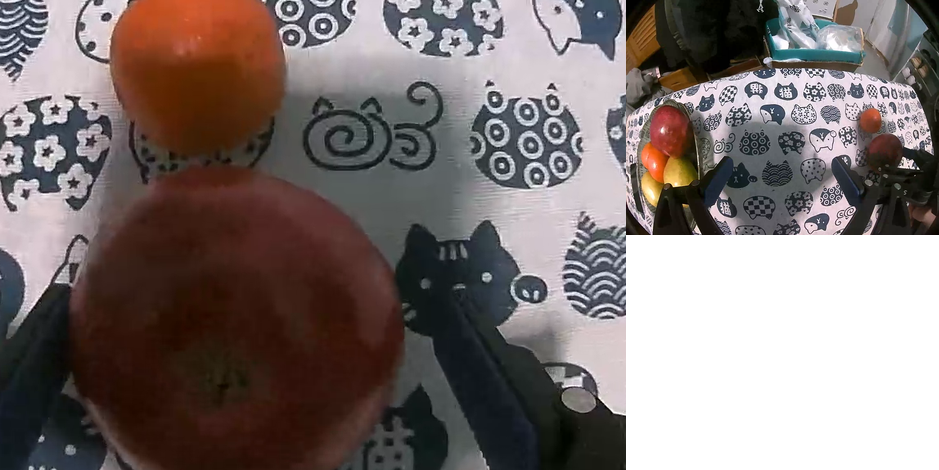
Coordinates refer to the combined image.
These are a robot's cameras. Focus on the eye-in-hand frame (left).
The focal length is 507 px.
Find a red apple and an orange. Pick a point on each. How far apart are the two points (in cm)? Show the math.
Red apple: at (235, 338), depth ≈ 7.6 cm
Orange: at (197, 62), depth ≈ 11.1 cm
Gap in the image plane ≈ 5.1 cm
Depth gap = 11.1 - 7.6 = 3.5 cm
Straight-line distance = √(gap in the image plane² + depth gap²) = √(5.1² + 3.5²) = 6.2 cm
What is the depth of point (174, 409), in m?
0.077
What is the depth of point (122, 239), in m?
0.087
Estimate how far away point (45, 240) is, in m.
0.138
